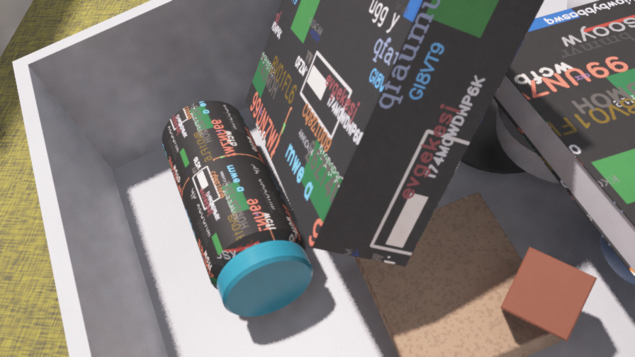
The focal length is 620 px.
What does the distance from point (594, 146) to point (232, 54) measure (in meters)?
0.25

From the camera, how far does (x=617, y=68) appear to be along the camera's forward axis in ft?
1.17

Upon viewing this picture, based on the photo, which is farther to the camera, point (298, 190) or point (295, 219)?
point (295, 219)

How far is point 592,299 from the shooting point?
1.181ft

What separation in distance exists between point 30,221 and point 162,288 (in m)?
0.14

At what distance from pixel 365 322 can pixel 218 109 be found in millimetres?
172

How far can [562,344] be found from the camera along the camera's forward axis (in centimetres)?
34.9

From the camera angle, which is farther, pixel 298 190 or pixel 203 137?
pixel 203 137

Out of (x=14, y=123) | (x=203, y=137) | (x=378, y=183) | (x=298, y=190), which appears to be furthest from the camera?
(x=14, y=123)

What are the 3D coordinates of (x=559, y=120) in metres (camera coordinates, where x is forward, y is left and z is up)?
(0.335, -0.130, 0.031)

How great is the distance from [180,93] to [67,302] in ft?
0.69

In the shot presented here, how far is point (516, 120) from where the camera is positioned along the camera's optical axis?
1.228ft

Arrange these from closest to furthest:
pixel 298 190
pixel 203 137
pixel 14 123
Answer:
pixel 298 190
pixel 203 137
pixel 14 123

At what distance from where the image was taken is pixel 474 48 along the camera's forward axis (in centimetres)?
26.6

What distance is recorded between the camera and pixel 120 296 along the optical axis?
35.3cm

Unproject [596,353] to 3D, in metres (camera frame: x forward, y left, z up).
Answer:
(0.343, -0.153, -0.096)

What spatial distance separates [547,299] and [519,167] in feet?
0.43

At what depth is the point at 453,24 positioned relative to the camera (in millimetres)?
258

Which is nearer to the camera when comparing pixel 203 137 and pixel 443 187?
pixel 443 187

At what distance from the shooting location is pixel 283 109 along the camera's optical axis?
14.67 inches

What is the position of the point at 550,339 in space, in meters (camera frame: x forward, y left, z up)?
(0.339, -0.126, -0.088)

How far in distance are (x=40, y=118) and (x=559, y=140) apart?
292 mm

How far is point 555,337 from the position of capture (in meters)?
0.34
